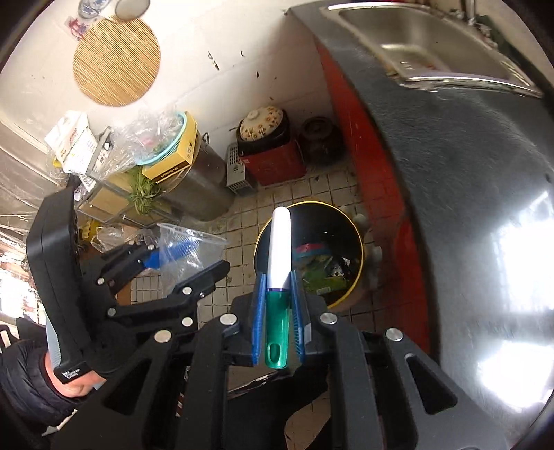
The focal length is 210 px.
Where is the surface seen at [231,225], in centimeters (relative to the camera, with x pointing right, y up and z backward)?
(-26.0, 1.6, -115.7)

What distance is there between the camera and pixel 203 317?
1.04 m

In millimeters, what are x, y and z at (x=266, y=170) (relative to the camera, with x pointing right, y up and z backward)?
(-58, 284, -1020)

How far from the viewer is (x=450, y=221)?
0.434ft

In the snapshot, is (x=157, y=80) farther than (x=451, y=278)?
Yes

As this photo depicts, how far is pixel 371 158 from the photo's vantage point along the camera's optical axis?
0.44 m

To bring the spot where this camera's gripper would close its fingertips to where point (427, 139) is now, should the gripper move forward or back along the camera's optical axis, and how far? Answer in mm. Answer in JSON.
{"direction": "forward", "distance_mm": 30}

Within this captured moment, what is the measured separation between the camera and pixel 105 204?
96.1 cm

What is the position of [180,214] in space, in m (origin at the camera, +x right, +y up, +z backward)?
(-0.653, 0.090, -1.313)

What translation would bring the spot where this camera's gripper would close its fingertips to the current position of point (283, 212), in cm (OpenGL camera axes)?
(0.2, 4.7, -1.4)

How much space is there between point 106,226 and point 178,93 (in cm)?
104.0

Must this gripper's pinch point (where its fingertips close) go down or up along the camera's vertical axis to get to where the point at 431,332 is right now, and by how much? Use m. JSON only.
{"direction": "down", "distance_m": 0.048}

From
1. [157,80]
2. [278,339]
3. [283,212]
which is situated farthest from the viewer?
[157,80]

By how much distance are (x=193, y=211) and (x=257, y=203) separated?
360 millimetres

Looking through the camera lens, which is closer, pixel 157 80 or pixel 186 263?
pixel 186 263

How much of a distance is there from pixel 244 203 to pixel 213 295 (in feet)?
1.75

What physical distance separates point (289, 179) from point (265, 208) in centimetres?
19.6

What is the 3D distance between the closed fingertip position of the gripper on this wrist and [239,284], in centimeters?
94.8

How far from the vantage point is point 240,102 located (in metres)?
0.90

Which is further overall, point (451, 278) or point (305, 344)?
point (451, 278)

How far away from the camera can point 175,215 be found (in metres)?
1.27

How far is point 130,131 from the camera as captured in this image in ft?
2.23

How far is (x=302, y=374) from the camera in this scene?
63.1cm

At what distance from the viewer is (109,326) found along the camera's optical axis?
0.10 meters

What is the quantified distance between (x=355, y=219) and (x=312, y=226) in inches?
5.48

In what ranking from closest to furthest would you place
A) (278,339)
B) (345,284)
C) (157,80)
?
(278,339) < (345,284) < (157,80)

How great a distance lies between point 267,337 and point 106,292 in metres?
0.13
